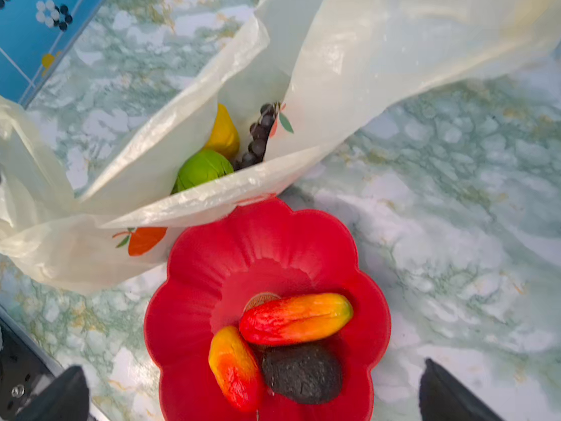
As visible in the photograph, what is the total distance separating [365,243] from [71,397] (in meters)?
0.356

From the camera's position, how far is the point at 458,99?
436 millimetres

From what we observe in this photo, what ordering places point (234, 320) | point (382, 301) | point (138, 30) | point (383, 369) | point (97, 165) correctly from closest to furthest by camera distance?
point (382, 301), point (383, 369), point (234, 320), point (97, 165), point (138, 30)

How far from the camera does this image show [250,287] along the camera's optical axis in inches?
16.15

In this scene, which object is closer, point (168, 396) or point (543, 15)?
point (543, 15)

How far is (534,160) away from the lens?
0.402 metres

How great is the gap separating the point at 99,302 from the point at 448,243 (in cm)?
43.7

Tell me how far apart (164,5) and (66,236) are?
51.6 cm

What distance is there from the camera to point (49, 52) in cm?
63.5

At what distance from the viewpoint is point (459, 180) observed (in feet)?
1.343

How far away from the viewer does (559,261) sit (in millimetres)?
371

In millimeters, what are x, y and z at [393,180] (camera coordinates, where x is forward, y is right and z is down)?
(421, 135, -35)

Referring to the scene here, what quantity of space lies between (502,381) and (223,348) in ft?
0.885

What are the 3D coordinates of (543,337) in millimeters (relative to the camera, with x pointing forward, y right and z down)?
(355, 250, 113)

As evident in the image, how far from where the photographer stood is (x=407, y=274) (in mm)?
390

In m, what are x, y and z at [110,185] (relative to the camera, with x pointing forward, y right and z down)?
(0.247, -0.130, -0.018)

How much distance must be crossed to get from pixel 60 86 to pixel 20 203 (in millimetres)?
469

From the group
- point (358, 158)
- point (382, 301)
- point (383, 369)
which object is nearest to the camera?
point (382, 301)

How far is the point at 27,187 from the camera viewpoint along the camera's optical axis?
0.218 meters

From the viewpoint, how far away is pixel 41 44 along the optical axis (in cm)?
61.6

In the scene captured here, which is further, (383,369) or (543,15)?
(383,369)

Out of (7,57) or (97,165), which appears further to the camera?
(7,57)

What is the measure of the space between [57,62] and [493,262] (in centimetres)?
75.4
